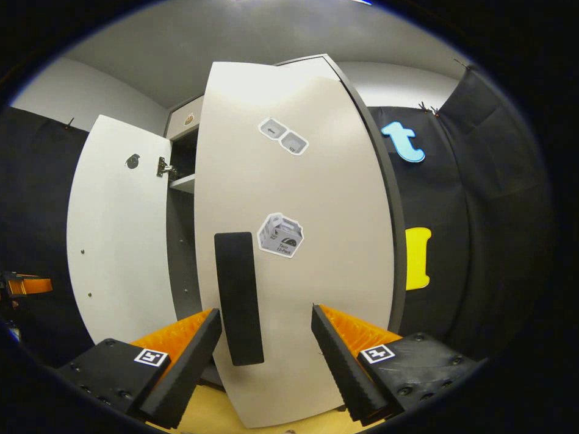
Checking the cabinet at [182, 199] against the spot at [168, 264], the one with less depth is the spot at [168, 264].
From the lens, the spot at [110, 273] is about 241 millimeters away.
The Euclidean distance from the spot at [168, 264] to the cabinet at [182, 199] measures 208 millimeters.
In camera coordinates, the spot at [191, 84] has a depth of 1574 millimeters.
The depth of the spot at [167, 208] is 424 millimeters.
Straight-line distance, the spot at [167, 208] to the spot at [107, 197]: 173 millimeters.
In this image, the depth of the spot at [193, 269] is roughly 475 millimeters.
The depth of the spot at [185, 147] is 503 millimeters.
